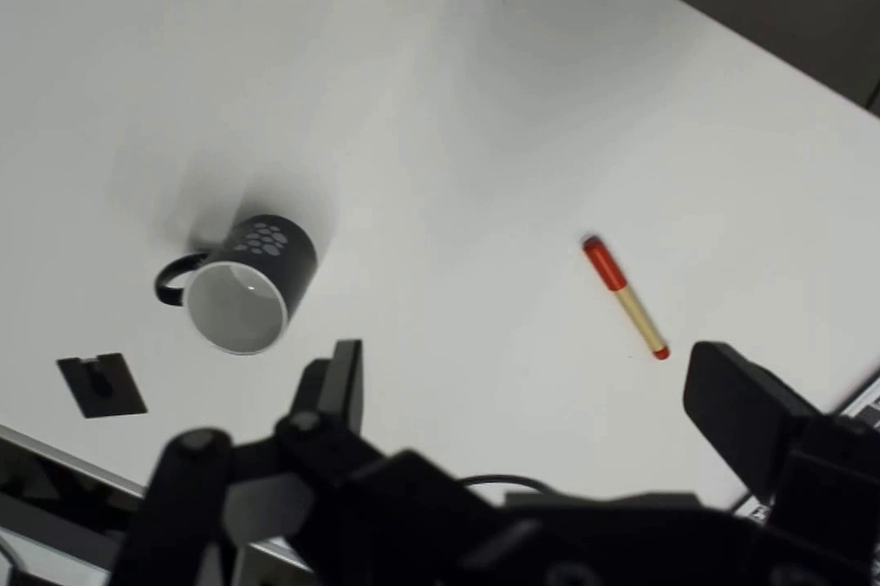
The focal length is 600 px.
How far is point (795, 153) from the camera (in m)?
0.447
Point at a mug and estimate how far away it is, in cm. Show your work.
Position in the image: (239, 295)
Opposite edges: (198, 330), (291, 220)
Apparent size = sqrt((291 - 198)^2 + (330 - 220)^2) = 144 px
Physical size ≈ 11.9 cm
Distance from the camera = focal length * physical size / apparent size = 600 * 11.9 / 144 = 49.6 cm
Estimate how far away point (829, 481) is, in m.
0.093
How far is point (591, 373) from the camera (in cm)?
55.6
